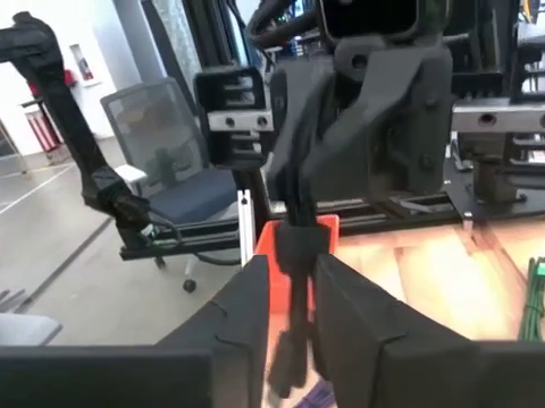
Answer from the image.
depth of pixel (450, 186)
Answer in centimeters.
Answer: 61 cm
camera to pixel (494, 296) distance pls
Answer in centimeters.
Answer: 43 cm
Do you think pixel (432, 86) or pixel (386, 211) is closer to the camera?
Answer: pixel (432, 86)
How much larger is the depth of pixel (21, 119) than that of pixel (58, 197)? Answer in centimeters.
Answer: 154 cm
Tell me how far it is between pixel (450, 186) and pixel (21, 119). Answer in centimeters.
Answer: 641 cm
